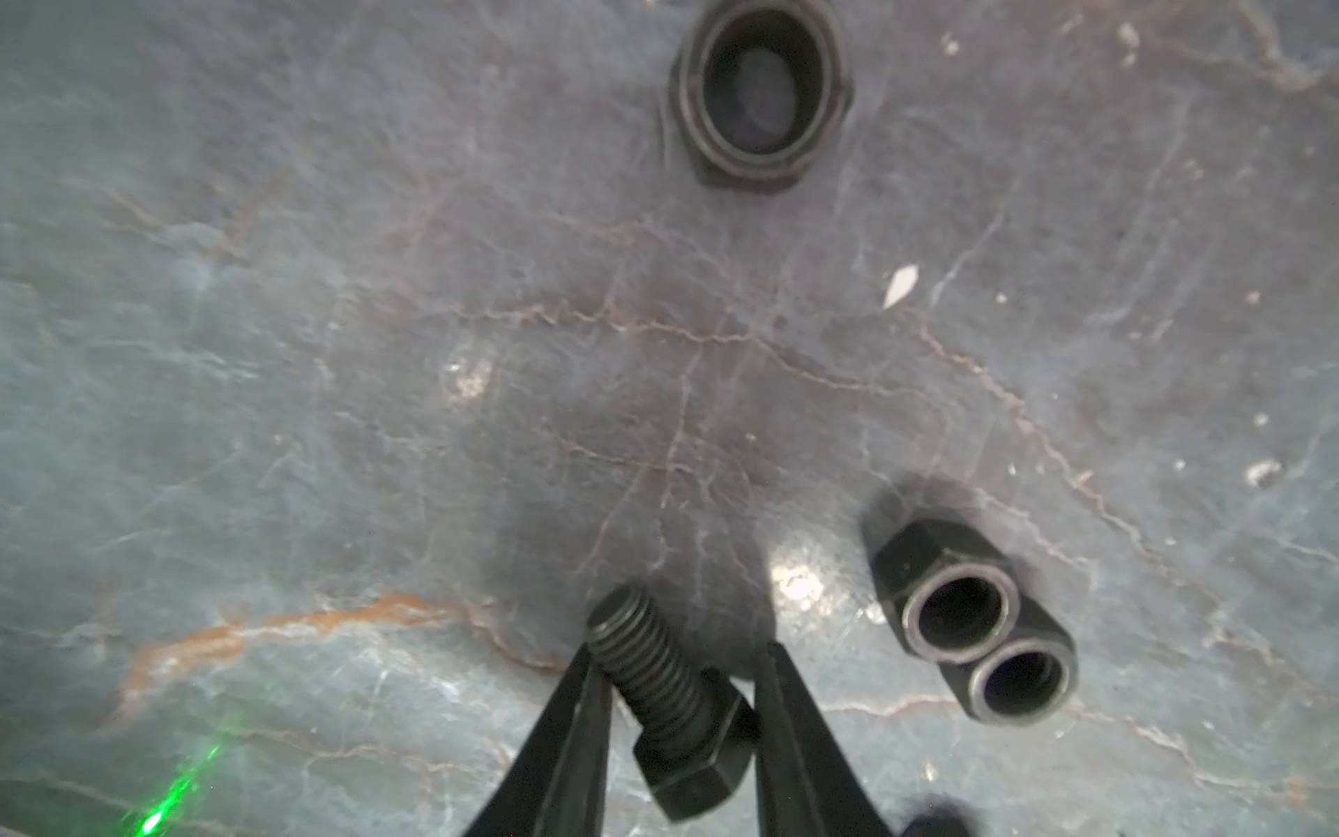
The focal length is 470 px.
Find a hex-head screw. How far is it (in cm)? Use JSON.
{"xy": [699, 725], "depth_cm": 8.5}
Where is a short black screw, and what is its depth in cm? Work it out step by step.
Position in the image: (639, 655)
Endpoints: (620, 692), (683, 651)
Span in pixels = sqrt((683 - 620)^2 + (692 - 651)^2) = 75 px
Real span: about 1.3 cm
Distance = focal length * real span / span in pixels = 470 * 1.3 / 75 = 8.1 cm
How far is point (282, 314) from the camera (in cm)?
7.5
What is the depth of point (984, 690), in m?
0.089
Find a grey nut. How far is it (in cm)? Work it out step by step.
Position in the image: (927, 556)
Endpoints: (886, 612), (1009, 565)
Span in pixels = sqrt((1009 - 886)^2 + (612 - 565)^2) = 132 px
Real span: about 2.1 cm
Distance = focal length * real span / span in pixels = 470 * 2.1 / 132 = 7.5 cm
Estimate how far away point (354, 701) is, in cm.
9.8
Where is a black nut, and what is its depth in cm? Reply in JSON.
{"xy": [760, 77], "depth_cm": 6.5}
